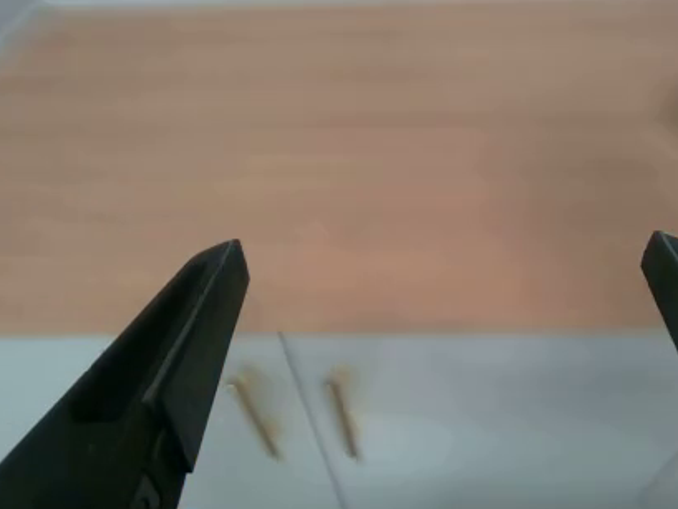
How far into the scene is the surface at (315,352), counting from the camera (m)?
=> 0.439 m
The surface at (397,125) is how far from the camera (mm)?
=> 558 mm
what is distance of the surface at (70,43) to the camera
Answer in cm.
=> 77.2 cm
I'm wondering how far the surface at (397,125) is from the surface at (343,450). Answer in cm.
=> 36.9 cm
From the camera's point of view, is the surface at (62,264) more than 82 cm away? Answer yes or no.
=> No
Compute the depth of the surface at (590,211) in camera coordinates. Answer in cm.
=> 43.9 cm
